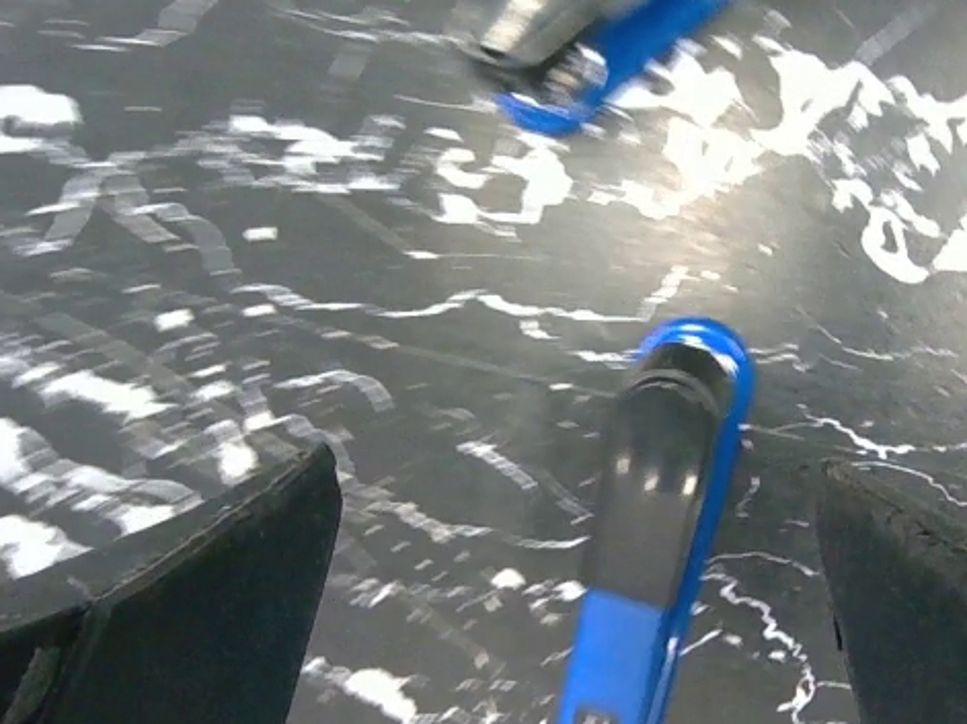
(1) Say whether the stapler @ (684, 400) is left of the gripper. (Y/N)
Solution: N
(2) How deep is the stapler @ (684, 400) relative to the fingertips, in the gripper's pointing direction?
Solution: 43 mm
